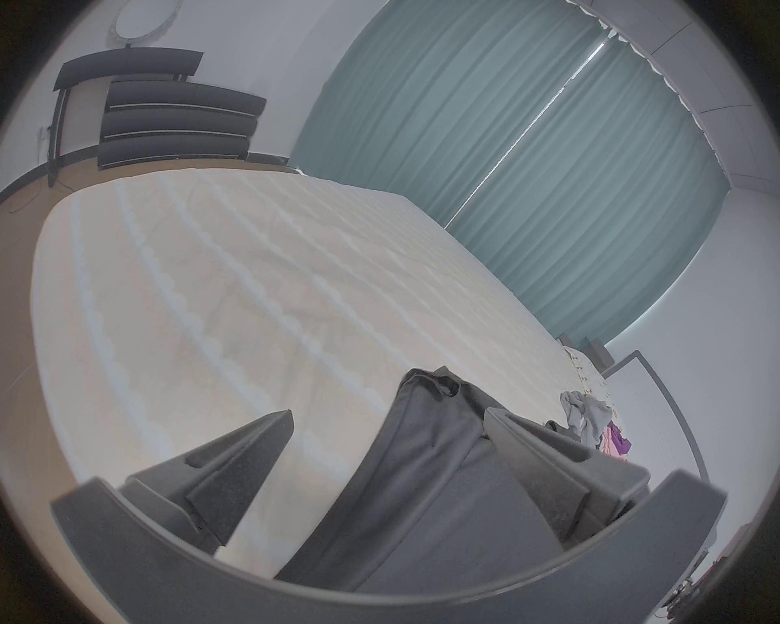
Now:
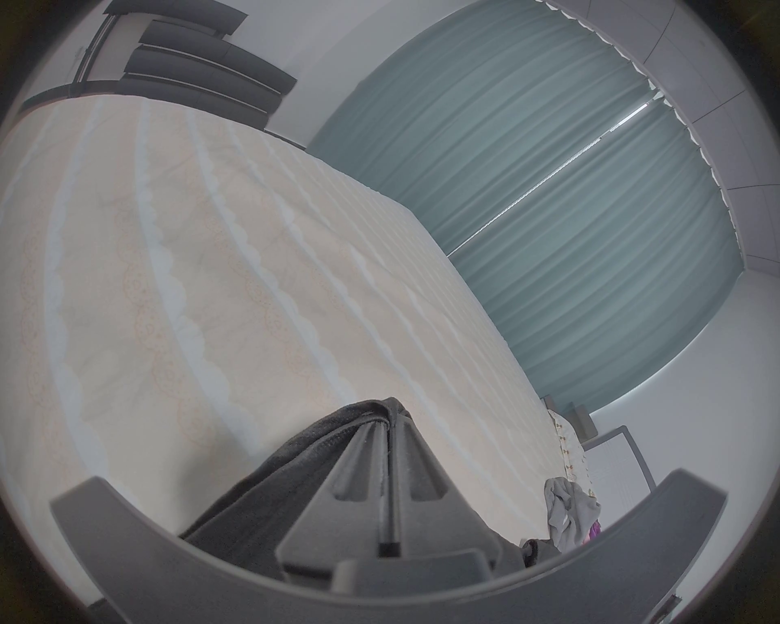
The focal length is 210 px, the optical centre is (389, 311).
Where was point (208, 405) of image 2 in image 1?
[370, 335]
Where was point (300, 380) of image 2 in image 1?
[396, 321]
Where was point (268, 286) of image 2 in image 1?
[364, 283]
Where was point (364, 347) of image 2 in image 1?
[415, 305]
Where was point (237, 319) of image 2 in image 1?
[362, 300]
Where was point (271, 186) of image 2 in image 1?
[327, 221]
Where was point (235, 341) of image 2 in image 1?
[367, 309]
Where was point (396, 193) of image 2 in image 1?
[386, 180]
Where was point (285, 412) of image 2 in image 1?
[396, 334]
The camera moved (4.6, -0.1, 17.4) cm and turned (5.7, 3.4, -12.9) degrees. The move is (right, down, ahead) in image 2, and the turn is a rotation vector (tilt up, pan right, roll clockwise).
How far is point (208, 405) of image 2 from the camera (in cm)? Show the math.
Match in image 1: (370, 335)
Lens distortion: too large to triangulate
Depth by eye ≈ 8.3 cm
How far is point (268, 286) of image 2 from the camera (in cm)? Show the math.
Match in image 1: (364, 283)
Lens distortion: too large to triangulate
Depth by eye ≈ 15.5 cm
